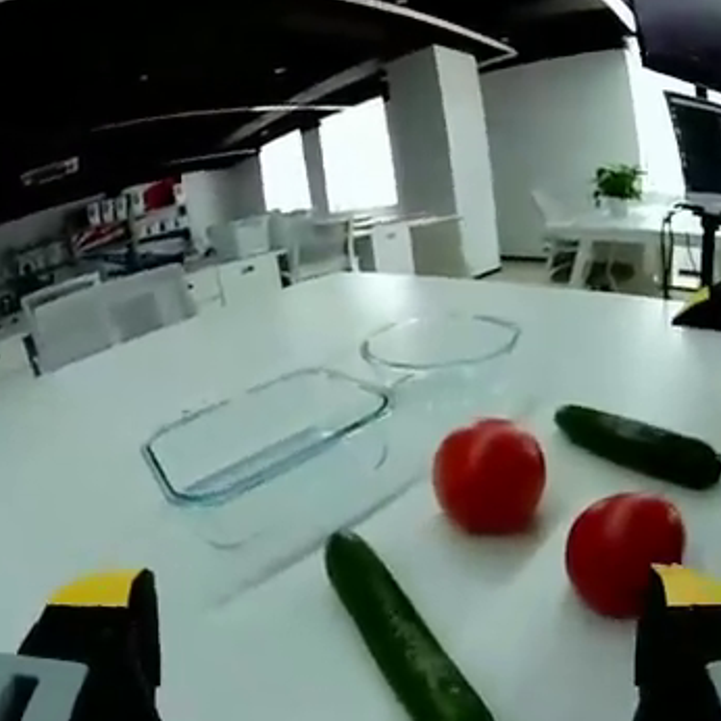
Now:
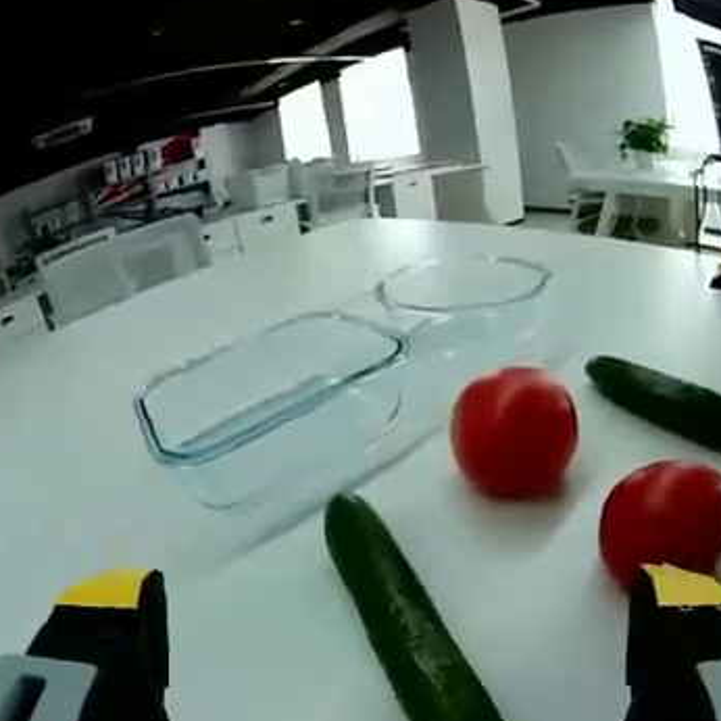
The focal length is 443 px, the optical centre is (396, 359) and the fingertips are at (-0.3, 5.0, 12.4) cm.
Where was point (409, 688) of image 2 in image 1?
[408, 691]
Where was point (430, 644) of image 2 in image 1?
[424, 654]
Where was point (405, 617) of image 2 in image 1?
[401, 632]
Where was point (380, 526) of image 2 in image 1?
[374, 558]
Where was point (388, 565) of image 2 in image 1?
[384, 590]
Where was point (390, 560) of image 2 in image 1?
[385, 586]
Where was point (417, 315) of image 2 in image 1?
[400, 372]
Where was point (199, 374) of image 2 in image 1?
[199, 424]
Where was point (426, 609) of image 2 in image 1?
[419, 626]
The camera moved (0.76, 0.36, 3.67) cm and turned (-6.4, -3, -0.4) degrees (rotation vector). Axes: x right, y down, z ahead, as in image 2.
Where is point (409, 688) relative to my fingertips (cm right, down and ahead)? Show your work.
Match in image 1: (408, 691)
Lens distortion: too large to triangulate
Depth ~ 13.0 cm
Right of the camera ~ 0.5 cm
Down from the camera ~ 12.1 cm
From the fingertips = (right, down, depth) - fingertips = (0.5, 12.1, 13.0) - (-0.3, 5.0, 12.4) = (0.8, 7.1, 0.6) cm
Between the fingers? no
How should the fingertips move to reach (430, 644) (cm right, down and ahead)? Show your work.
Match in image 1: (424, 654)
Lens distortion: too large to triangulate
Depth ~ 14.3 cm
Right of the camera ~ 1.3 cm
Down from the camera ~ 10.9 cm
From the fingertips = (right, down, depth) - fingertips = (1.3, 10.9, 14.3) - (-0.3, 5.0, 12.4) = (1.6, 5.9, 1.9) cm
Between the fingers? no
